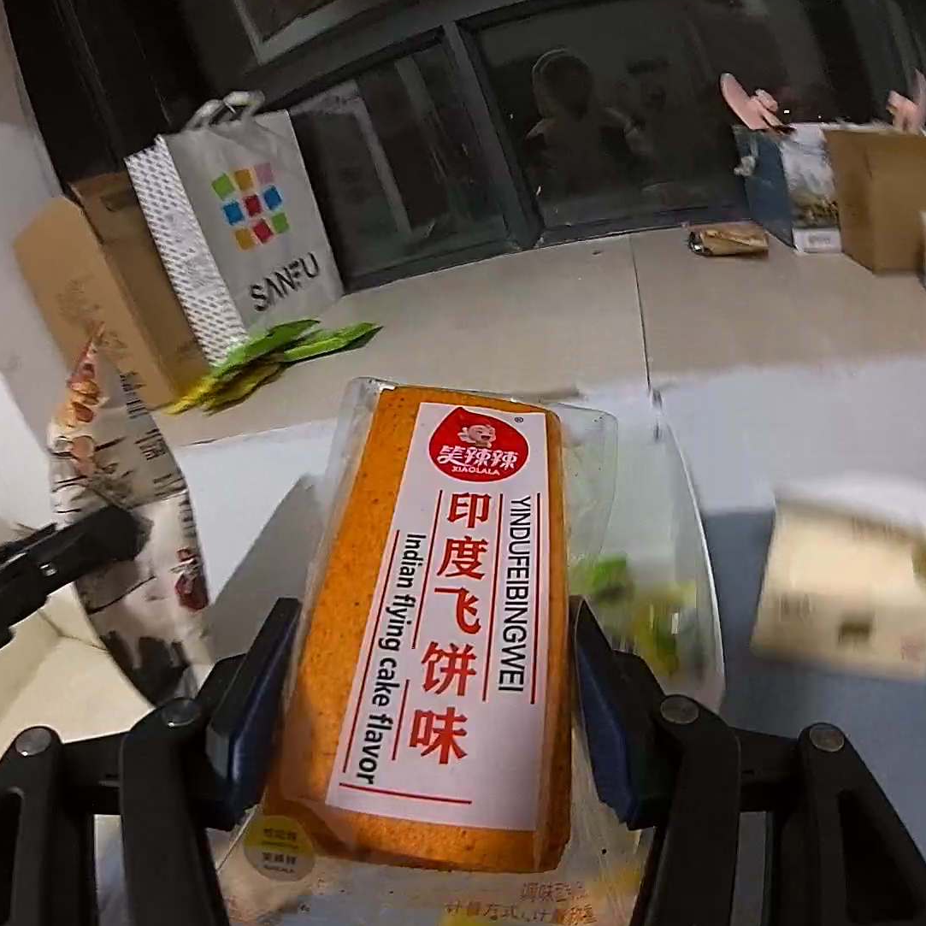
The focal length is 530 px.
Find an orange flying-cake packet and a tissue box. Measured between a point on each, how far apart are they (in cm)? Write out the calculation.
Orange flying-cake packet: pixel (427, 722), depth ~ 9.0 cm
Tissue box: pixel (864, 591), depth ~ 20.5 cm
Offset across the image ~ 23.8 cm
Depth offset = 20.5 - 9.0 = 11.5 cm
Straight-line distance = sqrt(offset across the image**2 + depth offset**2) = sqrt(23.8**2 + 11.5**2) = 26.4 cm
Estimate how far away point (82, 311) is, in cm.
69.3
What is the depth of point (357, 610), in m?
0.105
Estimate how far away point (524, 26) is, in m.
0.610
